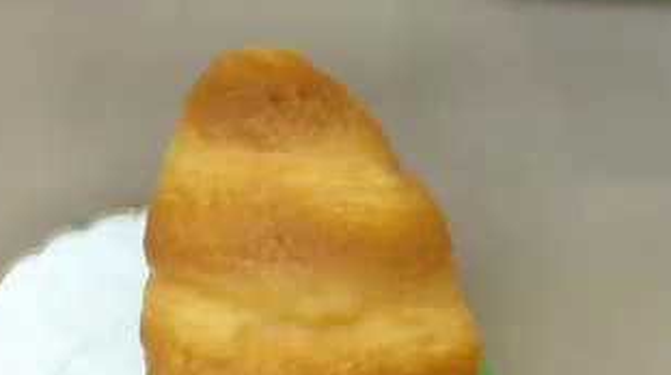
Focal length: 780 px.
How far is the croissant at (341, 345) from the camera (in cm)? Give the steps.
True span ≈ 5.0 cm
Opposite edges: (143, 345), (477, 345)
Span in pixels = 477 − 143 = 334 px
Depth = focal length × true span / span in pixels = 780 × 5.0 / 334 = 11.7 cm
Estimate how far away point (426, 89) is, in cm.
26.8
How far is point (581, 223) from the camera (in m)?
0.27
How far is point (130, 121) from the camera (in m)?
0.27
